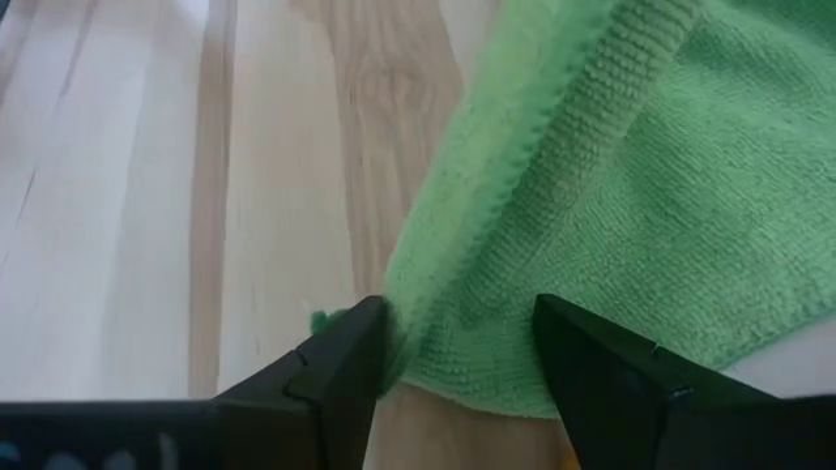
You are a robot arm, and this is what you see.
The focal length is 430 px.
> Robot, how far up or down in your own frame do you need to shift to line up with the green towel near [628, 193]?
Up 1.0 inches.
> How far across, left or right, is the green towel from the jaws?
Right 1.9 inches.
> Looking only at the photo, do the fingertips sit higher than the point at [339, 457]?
Yes.
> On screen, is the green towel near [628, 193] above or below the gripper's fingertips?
Above.
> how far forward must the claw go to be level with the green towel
0.8 inches.
